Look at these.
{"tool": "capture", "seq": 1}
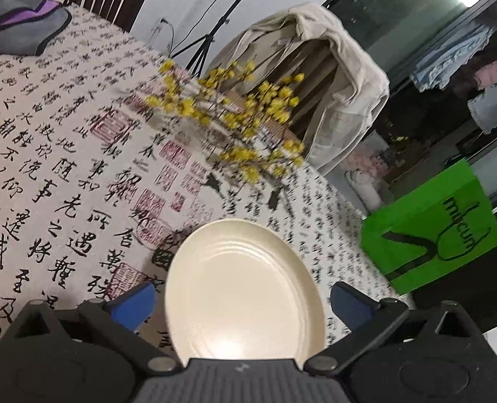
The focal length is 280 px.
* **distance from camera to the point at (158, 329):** 209 millimeters
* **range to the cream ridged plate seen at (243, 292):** 288 millimeters
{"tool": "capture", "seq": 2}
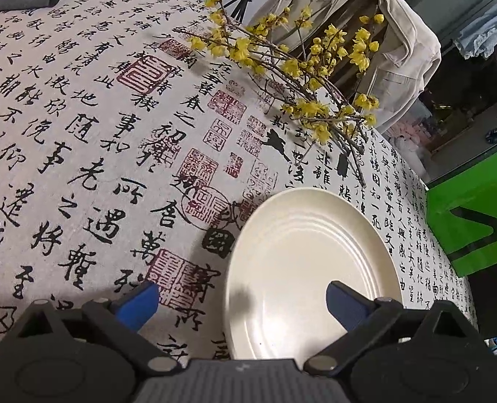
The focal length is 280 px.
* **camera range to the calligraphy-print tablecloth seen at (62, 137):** 162 millimeters
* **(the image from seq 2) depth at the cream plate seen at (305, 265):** 228 millimeters
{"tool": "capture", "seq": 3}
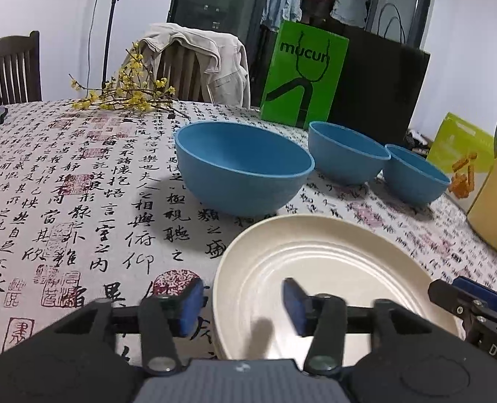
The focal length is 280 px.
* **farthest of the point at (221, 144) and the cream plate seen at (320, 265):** the point at (221, 144)
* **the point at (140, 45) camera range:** 1046 millimeters
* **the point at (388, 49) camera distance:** 605 millimeters
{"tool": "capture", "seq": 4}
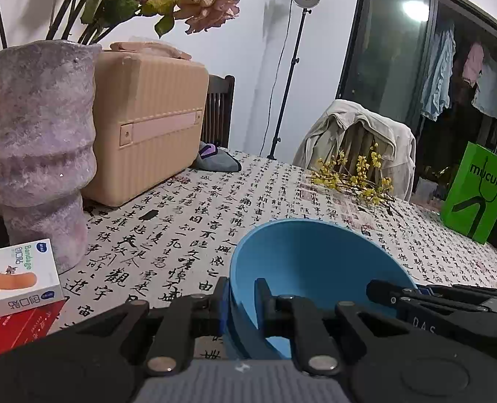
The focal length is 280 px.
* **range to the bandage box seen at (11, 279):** 164 millimeters
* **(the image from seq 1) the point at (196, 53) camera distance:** 1426 millimeters
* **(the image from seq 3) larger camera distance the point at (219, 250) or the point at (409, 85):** the point at (409, 85)
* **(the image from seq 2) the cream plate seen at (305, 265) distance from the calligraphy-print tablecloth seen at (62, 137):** 219 millimeters
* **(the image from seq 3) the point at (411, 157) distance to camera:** 517 millimeters
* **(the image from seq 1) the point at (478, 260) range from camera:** 467 millimeters
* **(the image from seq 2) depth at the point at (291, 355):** 184 millimeters
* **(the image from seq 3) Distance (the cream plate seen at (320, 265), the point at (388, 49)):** 693 millimeters
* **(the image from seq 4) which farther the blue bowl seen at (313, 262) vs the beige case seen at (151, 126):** the beige case
